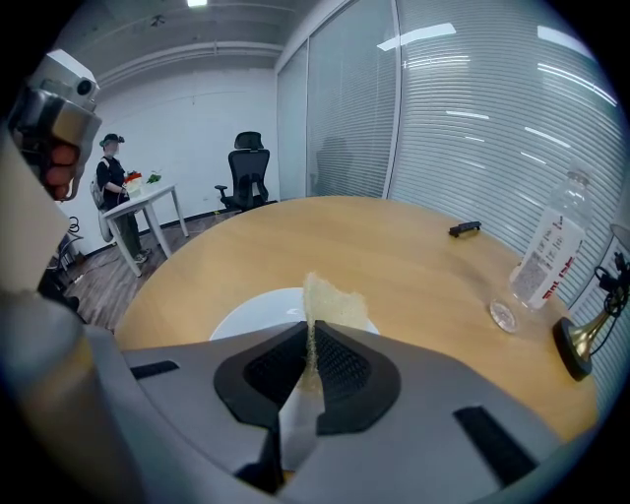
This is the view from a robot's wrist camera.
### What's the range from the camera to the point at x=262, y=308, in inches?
5.8 inches

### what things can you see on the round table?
a plate, a clear bottle, a clear round lid or dish, a small black object, and something with a gold and black base

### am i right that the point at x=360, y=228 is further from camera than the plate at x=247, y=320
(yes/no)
yes

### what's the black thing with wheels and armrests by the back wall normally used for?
sitting on

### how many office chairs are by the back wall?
one

